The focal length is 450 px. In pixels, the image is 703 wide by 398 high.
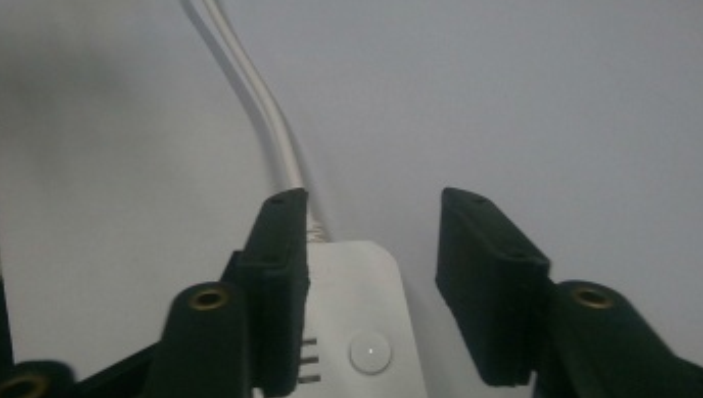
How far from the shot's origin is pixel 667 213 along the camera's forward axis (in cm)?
23.5

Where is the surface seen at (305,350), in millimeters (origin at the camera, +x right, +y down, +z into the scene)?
(-17, 54, 158)

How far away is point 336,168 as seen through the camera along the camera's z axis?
0.246m

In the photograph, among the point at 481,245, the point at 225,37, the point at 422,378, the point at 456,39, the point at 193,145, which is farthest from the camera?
the point at 456,39

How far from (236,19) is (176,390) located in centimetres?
32.2

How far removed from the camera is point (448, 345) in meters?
0.191

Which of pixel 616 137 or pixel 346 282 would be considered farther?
pixel 616 137

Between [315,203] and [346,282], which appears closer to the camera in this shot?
[346,282]

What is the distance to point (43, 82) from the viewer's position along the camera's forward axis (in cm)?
28.1

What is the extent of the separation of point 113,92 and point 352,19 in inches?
6.89

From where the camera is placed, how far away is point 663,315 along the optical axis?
20.3 centimetres

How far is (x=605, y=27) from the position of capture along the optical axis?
32.9cm

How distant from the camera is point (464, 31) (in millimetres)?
322

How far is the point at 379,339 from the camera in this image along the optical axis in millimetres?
159

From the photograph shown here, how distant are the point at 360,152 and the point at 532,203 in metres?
0.095

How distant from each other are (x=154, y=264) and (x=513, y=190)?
18.7cm

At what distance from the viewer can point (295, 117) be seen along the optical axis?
26.8 centimetres

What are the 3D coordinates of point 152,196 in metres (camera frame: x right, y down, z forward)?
(-0.106, -0.001, 0.231)

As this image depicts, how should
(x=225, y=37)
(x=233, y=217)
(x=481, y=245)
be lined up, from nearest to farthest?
1. (x=481, y=245)
2. (x=233, y=217)
3. (x=225, y=37)

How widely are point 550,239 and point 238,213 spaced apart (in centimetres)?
15.7

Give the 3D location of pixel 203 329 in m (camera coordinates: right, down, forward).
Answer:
(-0.021, 0.018, 0.062)

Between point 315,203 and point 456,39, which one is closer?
point 315,203
